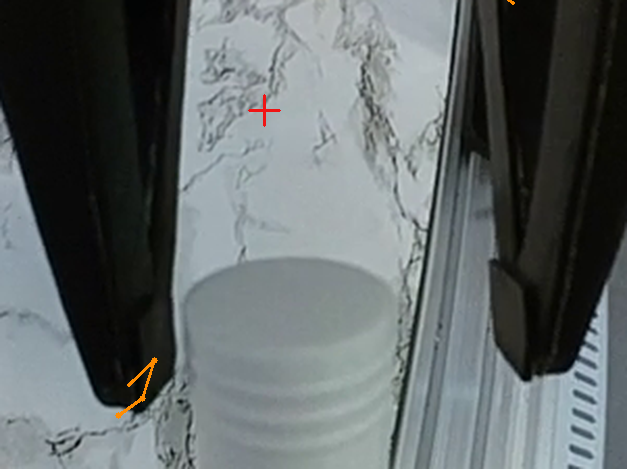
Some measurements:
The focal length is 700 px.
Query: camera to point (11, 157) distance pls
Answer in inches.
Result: 10.9
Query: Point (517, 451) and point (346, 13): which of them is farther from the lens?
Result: point (346, 13)
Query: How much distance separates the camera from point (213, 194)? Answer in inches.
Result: 12.2
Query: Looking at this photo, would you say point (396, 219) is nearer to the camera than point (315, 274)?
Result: no
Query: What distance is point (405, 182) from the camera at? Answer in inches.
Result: 14.3
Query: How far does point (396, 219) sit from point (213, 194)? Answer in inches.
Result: 3.7
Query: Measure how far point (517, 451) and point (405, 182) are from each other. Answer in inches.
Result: 5.8
